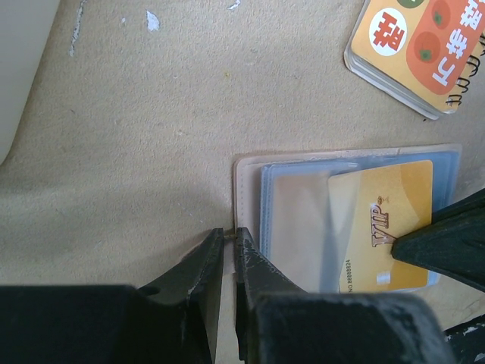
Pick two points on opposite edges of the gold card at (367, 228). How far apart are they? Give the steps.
Real size ≈ 5.3 cm
Opposite edges: (335, 232), (428, 223)
Size in the image = √((428 − 335)² + (232 − 223)²) = 93 px
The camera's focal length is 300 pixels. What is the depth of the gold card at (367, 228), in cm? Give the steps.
Distance from the camera = focal length × real size ÷ size in the image = 300 × 5.3 ÷ 93 = 17.1 cm
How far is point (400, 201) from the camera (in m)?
0.16
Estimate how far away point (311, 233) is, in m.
0.17
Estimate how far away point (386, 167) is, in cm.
16.1
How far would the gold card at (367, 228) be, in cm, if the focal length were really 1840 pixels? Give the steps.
Distance from the camera = focal length × real size ÷ size in the image = 1840 × 5.3 ÷ 93 = 104.9 cm
